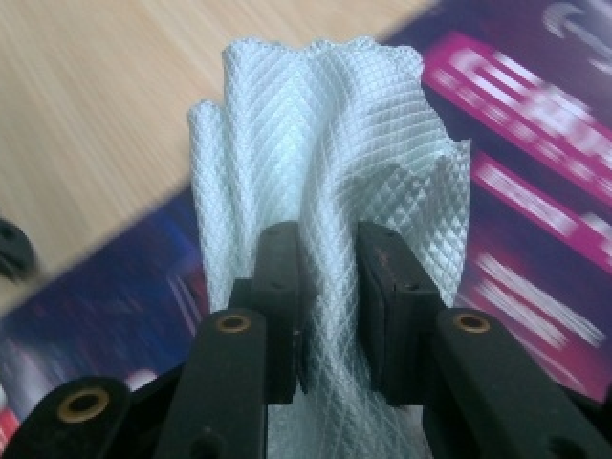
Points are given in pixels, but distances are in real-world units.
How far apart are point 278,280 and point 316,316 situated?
12mm

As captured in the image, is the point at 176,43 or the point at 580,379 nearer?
the point at 580,379

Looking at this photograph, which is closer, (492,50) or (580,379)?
(580,379)

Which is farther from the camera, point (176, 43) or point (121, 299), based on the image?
point (176, 43)

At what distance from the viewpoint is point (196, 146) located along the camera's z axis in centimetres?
10.2

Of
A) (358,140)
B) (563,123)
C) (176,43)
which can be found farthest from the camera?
(176,43)

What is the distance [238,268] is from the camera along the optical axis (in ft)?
0.310

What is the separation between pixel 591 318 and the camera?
0.110 meters

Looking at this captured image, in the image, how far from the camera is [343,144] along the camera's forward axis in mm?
91

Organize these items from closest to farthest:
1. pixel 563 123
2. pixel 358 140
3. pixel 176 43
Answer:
1. pixel 358 140
2. pixel 563 123
3. pixel 176 43

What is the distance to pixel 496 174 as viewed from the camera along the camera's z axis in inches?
4.95

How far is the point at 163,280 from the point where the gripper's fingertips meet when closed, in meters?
0.044

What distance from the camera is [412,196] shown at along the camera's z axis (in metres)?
0.098

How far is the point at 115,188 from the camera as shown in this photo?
5.41 inches

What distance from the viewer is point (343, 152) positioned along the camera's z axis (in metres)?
0.091

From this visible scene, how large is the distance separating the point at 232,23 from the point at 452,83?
8.9 centimetres

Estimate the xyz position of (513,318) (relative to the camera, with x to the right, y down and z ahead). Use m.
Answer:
(0.054, 0.023, 0.110)

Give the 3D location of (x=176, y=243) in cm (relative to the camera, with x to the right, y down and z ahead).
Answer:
(-3.7, 0.4, 11.8)

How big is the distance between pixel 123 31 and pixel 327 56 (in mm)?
108

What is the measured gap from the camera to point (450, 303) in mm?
98

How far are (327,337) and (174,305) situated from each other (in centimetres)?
5.1

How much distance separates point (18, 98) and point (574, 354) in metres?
0.201

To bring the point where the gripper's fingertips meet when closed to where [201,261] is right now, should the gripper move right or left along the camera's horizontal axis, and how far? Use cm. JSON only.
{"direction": "left", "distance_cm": 3.2}

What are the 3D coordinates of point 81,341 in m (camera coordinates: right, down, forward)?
(-0.060, 0.030, 0.108)

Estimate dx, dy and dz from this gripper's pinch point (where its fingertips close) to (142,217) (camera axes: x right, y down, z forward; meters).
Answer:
(-0.052, -0.010, 0.008)

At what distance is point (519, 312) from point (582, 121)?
6.7cm

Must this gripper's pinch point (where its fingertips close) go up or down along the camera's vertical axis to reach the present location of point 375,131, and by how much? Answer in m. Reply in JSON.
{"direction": "up", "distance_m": 0.029}
